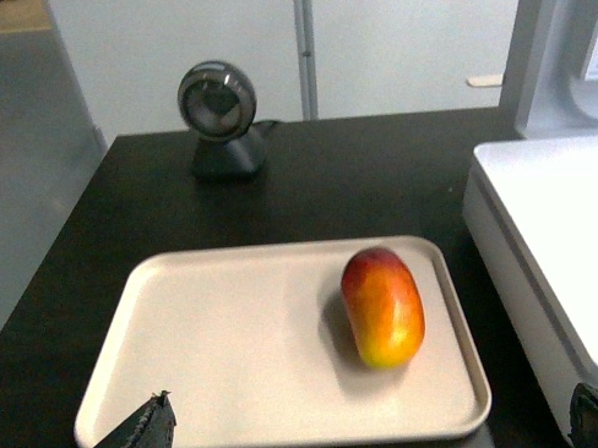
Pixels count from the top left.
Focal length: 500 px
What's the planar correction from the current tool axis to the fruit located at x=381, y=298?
Right by 1.4 inches and down by 4.9 inches
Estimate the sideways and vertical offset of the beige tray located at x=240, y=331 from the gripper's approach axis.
Left by 3.1 inches and down by 7.1 inches
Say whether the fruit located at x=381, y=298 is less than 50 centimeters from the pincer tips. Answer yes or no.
Yes
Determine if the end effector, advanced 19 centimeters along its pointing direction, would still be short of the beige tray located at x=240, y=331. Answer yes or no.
Yes
